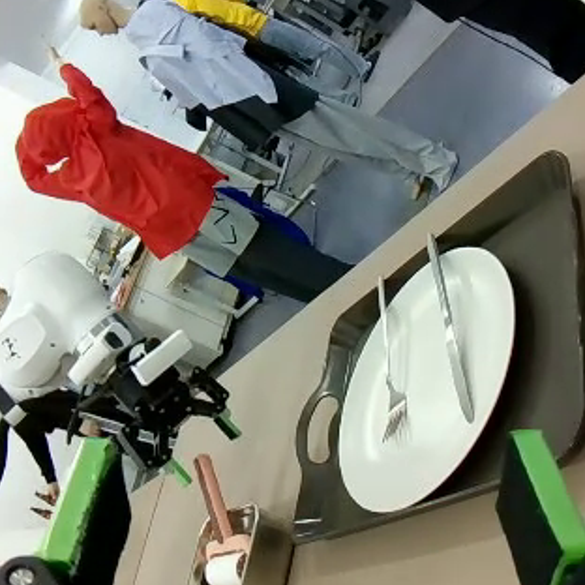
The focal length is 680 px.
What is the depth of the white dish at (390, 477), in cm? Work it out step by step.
True size ≈ 25.3 cm
Edges: (363, 507), (490, 254)
Size in the image = sqrt((490 - 363)^2 + (507 - 254)^2) = 283 px
Distance from the camera = focal length * true size / size in the image = 680 * 25.3 / 283 = 60.8 cm
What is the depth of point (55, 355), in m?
0.802
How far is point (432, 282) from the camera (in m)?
0.672
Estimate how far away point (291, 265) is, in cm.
272.3
